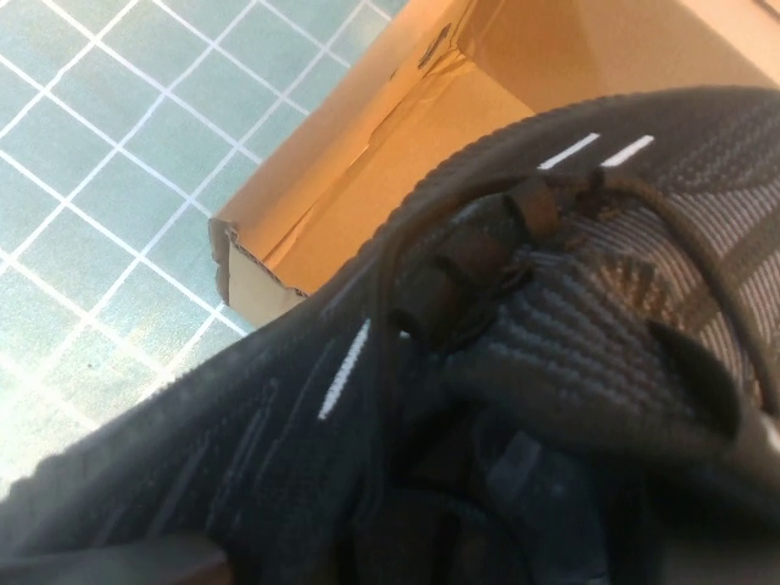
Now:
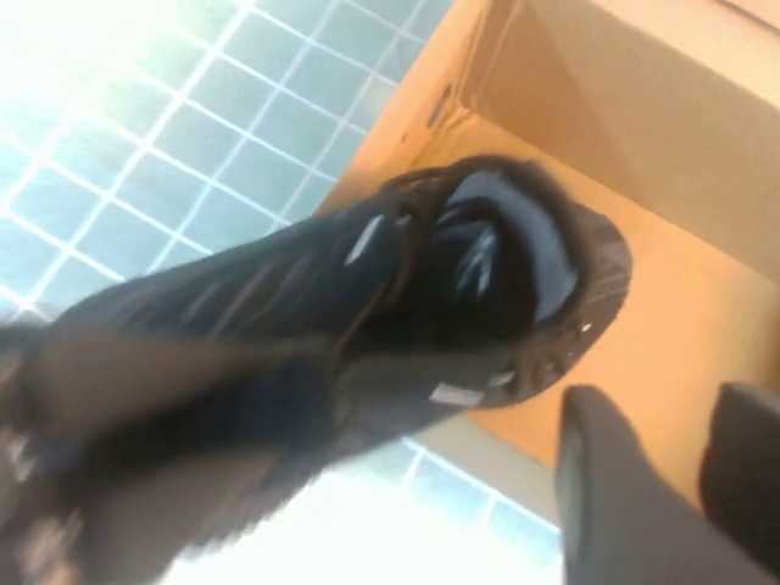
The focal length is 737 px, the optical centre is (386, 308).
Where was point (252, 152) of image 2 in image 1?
[217, 66]
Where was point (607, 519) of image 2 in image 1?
on the gripper
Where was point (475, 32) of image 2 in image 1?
out of view
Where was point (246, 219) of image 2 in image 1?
[201, 141]
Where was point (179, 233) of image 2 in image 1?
[122, 145]
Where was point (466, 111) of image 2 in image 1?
[461, 56]
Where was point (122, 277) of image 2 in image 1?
[50, 185]
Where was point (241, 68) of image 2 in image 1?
out of view
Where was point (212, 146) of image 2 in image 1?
[172, 52]
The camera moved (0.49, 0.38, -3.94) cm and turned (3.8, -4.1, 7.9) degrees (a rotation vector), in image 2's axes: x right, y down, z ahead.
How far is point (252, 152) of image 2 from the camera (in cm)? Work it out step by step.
Same point in image 1: (217, 66)
Lens distortion: small
Without the rotation = (217, 66) rotated by (-3.8, 4.1, -7.9) degrees = (247, 143)
Disparity in y = 143 - 152 = -9 px, too small to triangulate
Estimated depth ≈ 49.2 cm
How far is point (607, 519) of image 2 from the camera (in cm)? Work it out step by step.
Same point in image 1: it moves with the camera, so can't triangulate
Estimated depth ≈ 8.0 cm
